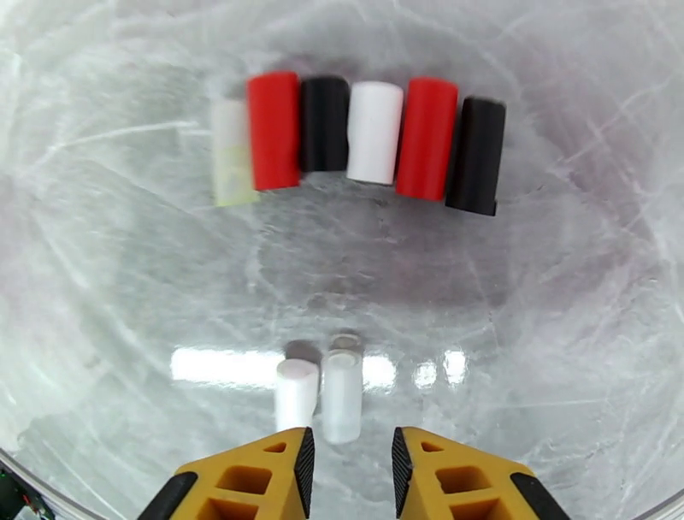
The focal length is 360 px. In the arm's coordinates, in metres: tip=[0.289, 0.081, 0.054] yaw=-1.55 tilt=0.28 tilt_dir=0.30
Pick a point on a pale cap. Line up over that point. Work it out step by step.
Pale cap: pixel (342, 398)
Spot straight below the gripper: (366, 362)
Error right in the picture: about -0.010 m
Error up in the picture: about -0.018 m
Picture right, in the arm's axes = (cos(yaw), sin(yaw)) = (cos(-1.55), sin(-1.55)) = (0.021, -1.000)
Picture up, in the arm's axes = (-sin(yaw), cos(yaw)) = (1.000, 0.021)
Move = error right * picture right + error up * picture up = -0.010 * (0.021, -1.000) + (-0.018) * (1.000, 0.021) = (-0.018, 0.010) m
Goal = tip + move = (0.289, 0.081) + (-0.018, 0.010) = (0.271, 0.091) m
Distance to move = sqrt((-0.018)^2 + 0.010^2) = 0.021 m
Lined up to begin with (within 0.02 m)? 0.021 >= 0.02, so no
